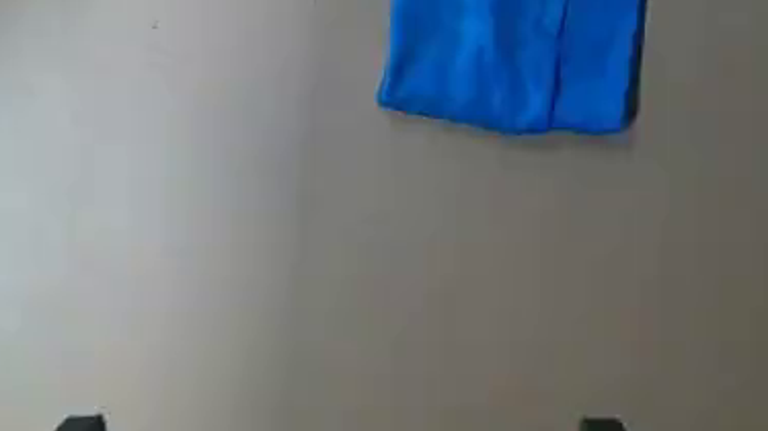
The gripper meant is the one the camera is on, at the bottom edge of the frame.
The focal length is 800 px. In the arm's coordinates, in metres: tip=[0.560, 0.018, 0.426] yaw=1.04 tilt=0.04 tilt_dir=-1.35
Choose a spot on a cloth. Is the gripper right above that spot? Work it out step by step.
Cloth: at (514, 21)
Spot straight below the gripper: (400, 139)
Offset right in the picture ~ 0.079 m
Offset up in the picture ~ 0.082 m
Picture right, in the arm's axes = (cos(yaw), sin(yaw)) = (cos(1.04), sin(1.04)) = (0.506, 0.862)
Picture up, in the arm's axes = (-sin(yaw), cos(yaw)) = (-0.862, 0.506)
Move = offset right * picture right + offset up * picture up = 0.079 * (0.506, 0.862) + 0.082 * (-0.862, 0.506) = (-0.031, 0.110) m
Target = tip + move = (0.560, 0.018) + (-0.031, 0.110) = (0.529, 0.128) m
Distance to move = sqrt((-0.031)**2 + 0.110**2) = 0.114 m
Lined up (within 0.02 m)? 0.114 >= 0.02, so no
